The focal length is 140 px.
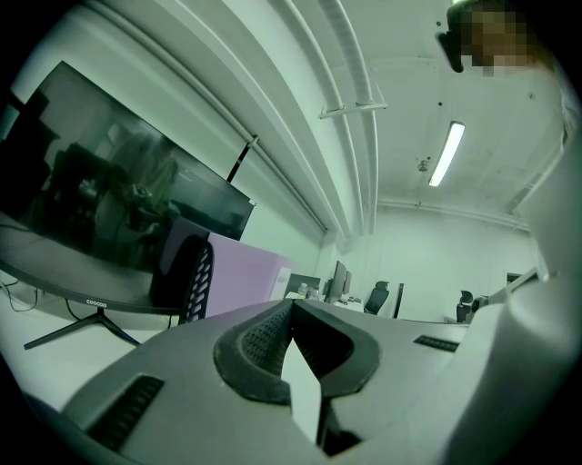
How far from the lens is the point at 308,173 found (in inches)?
44.82

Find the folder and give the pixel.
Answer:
[241, 281]

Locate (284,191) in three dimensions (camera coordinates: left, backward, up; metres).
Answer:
(0.079, -1.217, 0.377)

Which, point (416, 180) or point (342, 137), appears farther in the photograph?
point (416, 180)

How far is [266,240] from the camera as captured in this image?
1.100m

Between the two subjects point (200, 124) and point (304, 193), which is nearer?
point (200, 124)

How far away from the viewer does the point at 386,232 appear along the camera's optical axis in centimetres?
265.2

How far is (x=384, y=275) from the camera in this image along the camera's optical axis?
2391mm

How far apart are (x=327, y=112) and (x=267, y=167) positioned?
58.7cm

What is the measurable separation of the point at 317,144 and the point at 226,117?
27.73 inches

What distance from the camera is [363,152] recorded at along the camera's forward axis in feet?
6.411

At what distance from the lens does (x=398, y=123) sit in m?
1.342

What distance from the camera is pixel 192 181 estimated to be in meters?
0.250

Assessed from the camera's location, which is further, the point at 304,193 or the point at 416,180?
the point at 416,180

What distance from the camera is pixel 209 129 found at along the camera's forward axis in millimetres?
586

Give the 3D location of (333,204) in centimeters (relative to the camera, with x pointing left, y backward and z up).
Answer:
(-55.9, -183.4, 38.4)

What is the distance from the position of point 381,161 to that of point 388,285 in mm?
2381

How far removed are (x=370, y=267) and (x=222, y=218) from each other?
297.2 cm
